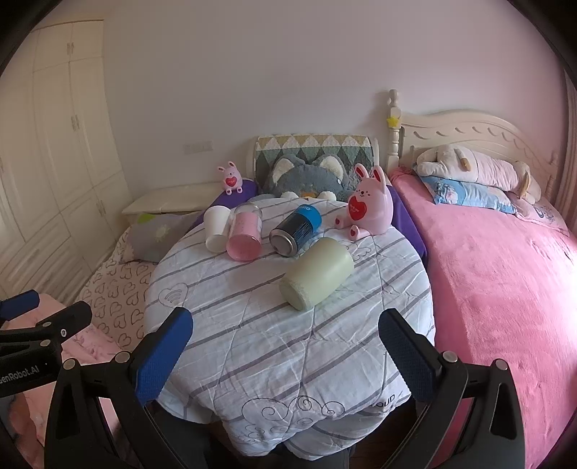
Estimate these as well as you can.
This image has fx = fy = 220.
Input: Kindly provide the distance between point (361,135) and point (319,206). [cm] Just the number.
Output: 83.9
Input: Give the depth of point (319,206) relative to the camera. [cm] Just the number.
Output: 58.9
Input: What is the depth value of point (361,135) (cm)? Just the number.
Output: 112.1
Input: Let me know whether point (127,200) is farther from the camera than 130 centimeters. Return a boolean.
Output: True
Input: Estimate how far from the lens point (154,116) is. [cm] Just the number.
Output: 127.0
